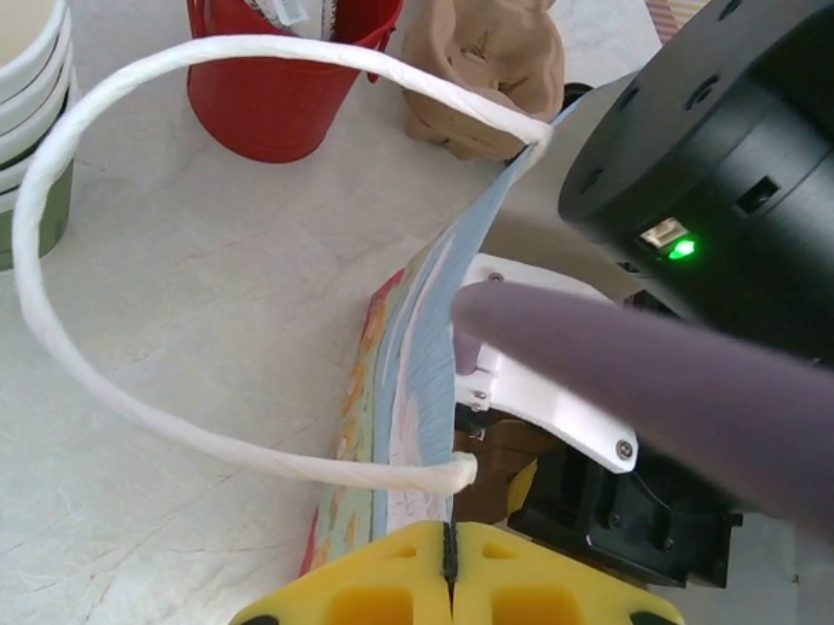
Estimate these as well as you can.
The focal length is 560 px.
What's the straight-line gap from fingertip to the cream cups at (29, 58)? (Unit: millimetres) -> approx. 170 millimetres
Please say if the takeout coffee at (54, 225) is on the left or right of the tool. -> left
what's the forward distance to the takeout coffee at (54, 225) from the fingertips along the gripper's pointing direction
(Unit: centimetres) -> approx. 18.6 centimetres
